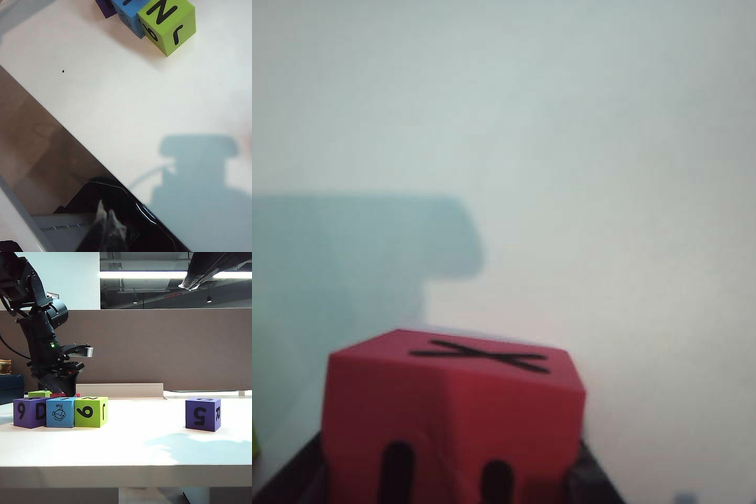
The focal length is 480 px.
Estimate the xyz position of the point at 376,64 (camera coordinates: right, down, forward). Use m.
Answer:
(-0.039, -0.057, 0.145)

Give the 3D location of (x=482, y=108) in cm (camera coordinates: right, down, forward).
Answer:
(-0.6, -4.3, 14.2)

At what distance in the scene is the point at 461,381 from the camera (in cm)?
7.9

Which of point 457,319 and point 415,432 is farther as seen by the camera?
point 457,319

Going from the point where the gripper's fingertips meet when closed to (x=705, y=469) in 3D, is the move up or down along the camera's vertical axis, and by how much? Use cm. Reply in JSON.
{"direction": "down", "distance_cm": 2.2}

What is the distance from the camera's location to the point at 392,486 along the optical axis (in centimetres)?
7.9

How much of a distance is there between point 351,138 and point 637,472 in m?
0.128

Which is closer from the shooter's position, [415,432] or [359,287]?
[415,432]

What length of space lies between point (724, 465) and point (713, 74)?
11.0 centimetres

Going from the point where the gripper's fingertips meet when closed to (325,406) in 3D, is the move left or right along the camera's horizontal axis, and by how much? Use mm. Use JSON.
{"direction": "left", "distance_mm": 19}

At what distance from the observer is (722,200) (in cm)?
13.7

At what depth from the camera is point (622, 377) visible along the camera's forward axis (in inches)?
5.37

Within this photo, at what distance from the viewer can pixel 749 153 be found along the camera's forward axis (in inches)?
5.41

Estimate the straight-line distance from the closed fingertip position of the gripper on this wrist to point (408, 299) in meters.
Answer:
0.055

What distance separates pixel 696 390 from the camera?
135 mm

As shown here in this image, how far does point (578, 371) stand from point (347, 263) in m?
0.075

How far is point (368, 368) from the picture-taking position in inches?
3.15

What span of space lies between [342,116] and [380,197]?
1.08 inches

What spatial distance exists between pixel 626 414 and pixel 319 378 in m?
0.090

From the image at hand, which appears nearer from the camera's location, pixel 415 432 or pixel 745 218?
pixel 415 432

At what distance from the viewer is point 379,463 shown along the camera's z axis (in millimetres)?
79

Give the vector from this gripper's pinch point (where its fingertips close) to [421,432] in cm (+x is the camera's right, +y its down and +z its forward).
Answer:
(-0.3, -0.8, -1.6)

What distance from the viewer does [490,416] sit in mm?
79

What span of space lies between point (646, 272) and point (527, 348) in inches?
1.61

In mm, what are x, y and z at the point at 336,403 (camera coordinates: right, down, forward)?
(-28, 25, 80)
